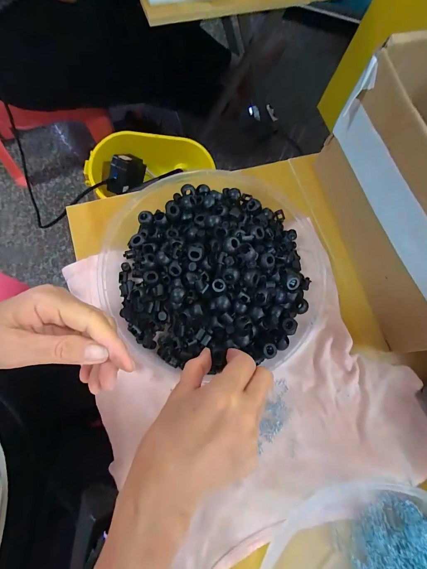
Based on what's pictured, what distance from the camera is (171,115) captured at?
2.898ft

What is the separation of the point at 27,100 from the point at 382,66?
656mm

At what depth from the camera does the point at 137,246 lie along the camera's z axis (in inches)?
11.86

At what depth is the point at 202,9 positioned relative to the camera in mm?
457

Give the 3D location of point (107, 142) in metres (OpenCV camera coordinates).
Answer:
(-0.206, -0.277, 0.531)

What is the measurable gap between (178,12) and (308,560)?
730 mm

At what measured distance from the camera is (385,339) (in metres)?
0.319

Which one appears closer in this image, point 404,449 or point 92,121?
point 404,449

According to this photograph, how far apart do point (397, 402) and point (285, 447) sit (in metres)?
0.134

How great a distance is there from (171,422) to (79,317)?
10.0cm

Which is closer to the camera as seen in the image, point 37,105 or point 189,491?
point 189,491

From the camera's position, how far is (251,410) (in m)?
0.195

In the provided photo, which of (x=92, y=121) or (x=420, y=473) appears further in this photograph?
(x=92, y=121)

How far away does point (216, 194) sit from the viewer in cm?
32.0

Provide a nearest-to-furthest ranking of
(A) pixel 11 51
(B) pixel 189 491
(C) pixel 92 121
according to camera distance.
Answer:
(B) pixel 189 491
(A) pixel 11 51
(C) pixel 92 121

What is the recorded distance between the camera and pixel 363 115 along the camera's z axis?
27.5 cm

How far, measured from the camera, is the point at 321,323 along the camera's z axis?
30.9 centimetres

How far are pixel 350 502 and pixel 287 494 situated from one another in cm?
6.3

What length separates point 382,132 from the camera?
260 millimetres

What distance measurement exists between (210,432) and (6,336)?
0.499ft

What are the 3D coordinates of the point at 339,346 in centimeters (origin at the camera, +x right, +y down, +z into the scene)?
(13.9, 6.9, 30.2)

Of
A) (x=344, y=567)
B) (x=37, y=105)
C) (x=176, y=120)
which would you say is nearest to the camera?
(x=344, y=567)

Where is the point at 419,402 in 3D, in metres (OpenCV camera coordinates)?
(0.226, 0.129, 0.299)
